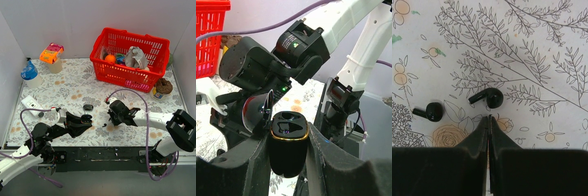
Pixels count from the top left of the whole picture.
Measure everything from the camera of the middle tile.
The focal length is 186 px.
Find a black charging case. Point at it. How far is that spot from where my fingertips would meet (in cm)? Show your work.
Where the fingertips would meet: at (288, 125), depth ≈ 14.9 cm
Black charging case: at (288, 146), depth ≈ 11.2 cm
Ahead = object depth - fingertip depth = 11.2 - 14.9 = -3.7 cm
Right of the fingertips ≈ 0.0 cm
Down from the fingertips ≈ 0.8 cm
Distance = √(ahead² + right² + down²) = √((-3.7)² + 0.0² + 0.8²) = 3.8 cm
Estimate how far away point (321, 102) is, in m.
0.652
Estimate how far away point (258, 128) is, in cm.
11.6
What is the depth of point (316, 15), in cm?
30.4
